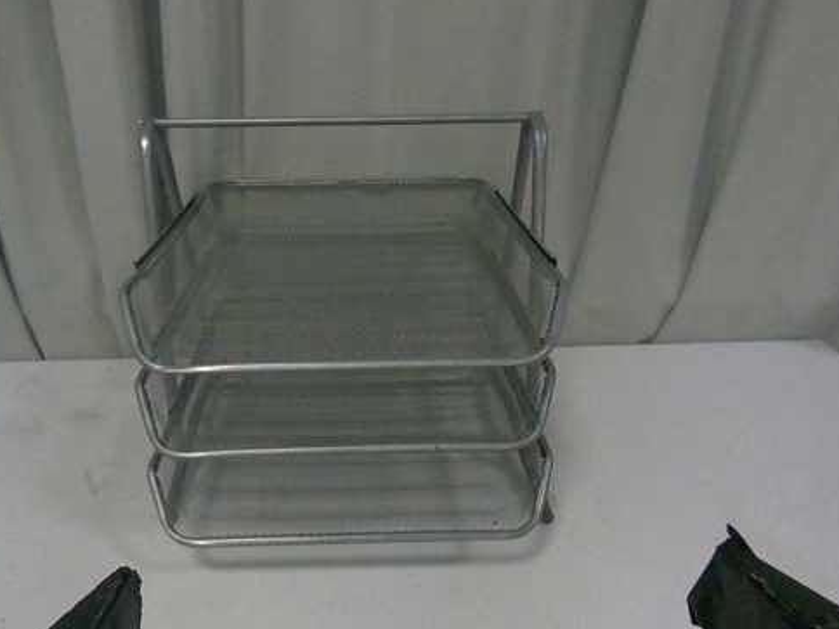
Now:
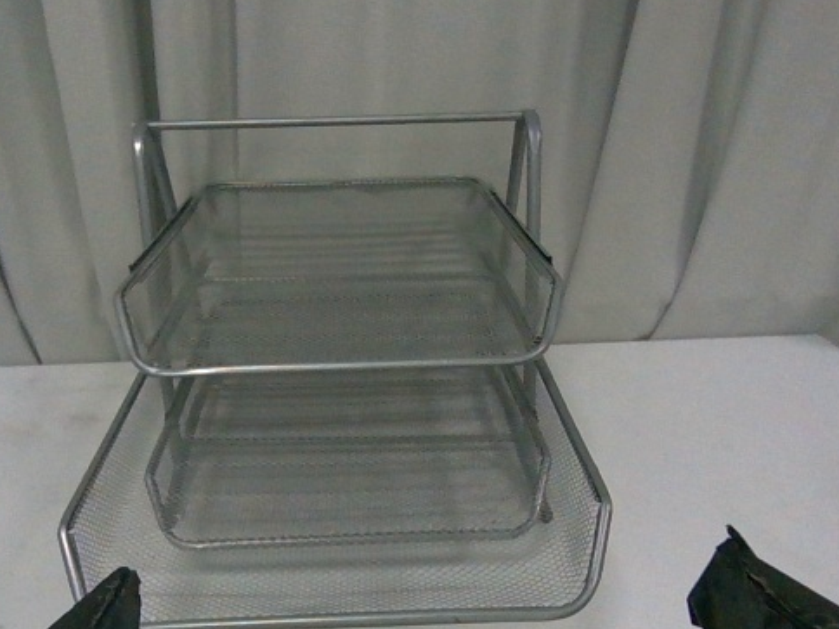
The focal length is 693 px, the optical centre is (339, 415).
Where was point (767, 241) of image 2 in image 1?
[770, 246]
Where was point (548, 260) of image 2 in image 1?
[553, 262]
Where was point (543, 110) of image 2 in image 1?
[549, 112]
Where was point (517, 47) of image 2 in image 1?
[524, 49]
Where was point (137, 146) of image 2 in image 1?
[144, 143]
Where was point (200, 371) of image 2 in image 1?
[203, 369]
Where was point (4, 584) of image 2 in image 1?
[5, 578]
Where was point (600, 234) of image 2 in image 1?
[604, 237]
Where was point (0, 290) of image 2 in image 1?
[5, 285]
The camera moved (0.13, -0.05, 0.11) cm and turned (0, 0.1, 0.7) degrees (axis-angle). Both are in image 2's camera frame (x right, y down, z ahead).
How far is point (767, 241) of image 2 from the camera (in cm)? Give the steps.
Match in image 1: (770, 246)
Lens distortion: small
Without the rotation = (770, 246) rotated by (0, -0.1, -0.7) degrees = (766, 241)
Shift in x = 766 − 767 = -1 px, too small to triangulate
Depth ≈ 67.7 cm
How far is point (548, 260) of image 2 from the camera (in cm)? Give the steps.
Match in image 1: (553, 262)
Lens distortion: small
Without the rotation = (553, 262) rotated by (0, -0.1, -0.7) degrees = (550, 259)
Shift in x = 550 − 548 = 2 px, too small to triangulate
Depth ≈ 43.7 cm
